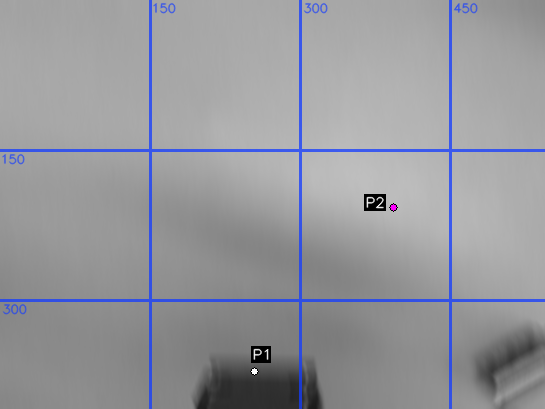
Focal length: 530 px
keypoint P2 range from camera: 38.2cm
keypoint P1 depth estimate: 16.8cm
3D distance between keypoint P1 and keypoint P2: 23.9cm
